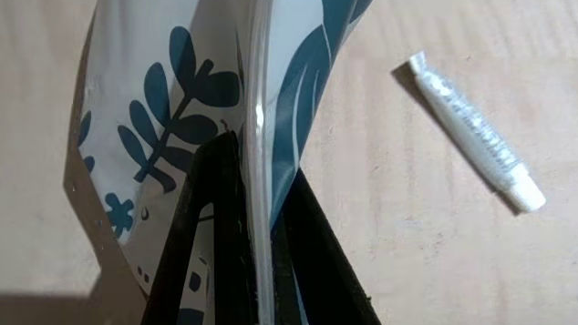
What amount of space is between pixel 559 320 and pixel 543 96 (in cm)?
9.1

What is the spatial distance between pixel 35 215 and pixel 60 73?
0.162 feet

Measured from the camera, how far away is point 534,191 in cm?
24.7

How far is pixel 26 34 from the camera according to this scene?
0.19 meters

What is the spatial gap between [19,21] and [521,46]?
0.668 ft

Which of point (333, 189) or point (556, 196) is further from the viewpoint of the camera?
point (556, 196)

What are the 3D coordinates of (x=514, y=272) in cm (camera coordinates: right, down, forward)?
(8.5, 4.2, 24.3)

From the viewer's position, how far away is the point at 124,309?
18.6 centimetres

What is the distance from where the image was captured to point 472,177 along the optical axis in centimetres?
24.5

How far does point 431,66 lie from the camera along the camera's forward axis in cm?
25.2

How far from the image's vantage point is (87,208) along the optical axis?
188 mm

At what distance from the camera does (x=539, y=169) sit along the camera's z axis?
0.26 m

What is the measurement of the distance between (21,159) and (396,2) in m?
0.16

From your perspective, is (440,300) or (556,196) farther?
(556,196)

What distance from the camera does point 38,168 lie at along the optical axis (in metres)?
0.18

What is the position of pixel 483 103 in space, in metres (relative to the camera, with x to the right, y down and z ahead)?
(0.077, -0.024, 0.257)

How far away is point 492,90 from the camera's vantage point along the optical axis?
0.26 meters

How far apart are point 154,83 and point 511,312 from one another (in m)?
0.17

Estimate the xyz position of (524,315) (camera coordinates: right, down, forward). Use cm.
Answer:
(8.8, 5.9, 24.2)
